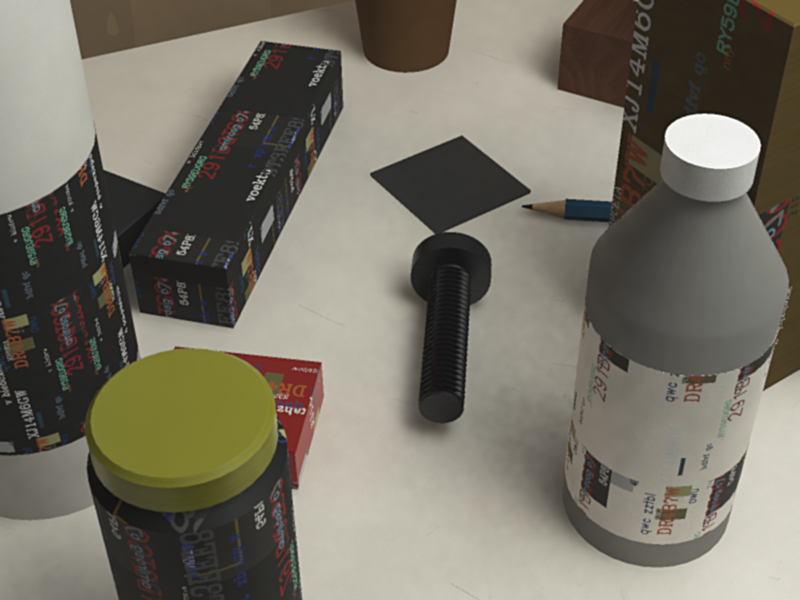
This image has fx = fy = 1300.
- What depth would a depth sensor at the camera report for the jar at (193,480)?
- 37.2 cm
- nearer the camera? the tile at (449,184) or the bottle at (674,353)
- The bottle
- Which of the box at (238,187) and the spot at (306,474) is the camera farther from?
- The box at (238,187)
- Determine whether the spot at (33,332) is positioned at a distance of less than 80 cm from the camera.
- Yes
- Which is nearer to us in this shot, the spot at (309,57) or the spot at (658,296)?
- The spot at (658,296)
